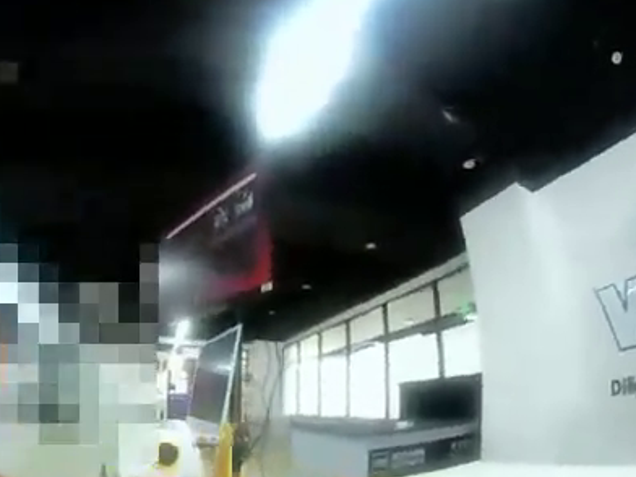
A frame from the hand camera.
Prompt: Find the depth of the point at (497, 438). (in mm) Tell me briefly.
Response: Along the camera's viewing axis, the point at (497, 438) is 2083 millimetres out.

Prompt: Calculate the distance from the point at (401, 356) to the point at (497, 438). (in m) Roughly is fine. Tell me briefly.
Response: Going straight from the point at (401, 356) to the point at (497, 438) covers 2.03 metres.

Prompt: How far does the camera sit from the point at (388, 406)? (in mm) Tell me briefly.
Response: Relative to the camera, the point at (388, 406) sits at a depth of 3917 millimetres.

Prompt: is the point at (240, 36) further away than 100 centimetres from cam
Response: yep

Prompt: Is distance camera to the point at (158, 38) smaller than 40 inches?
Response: nope

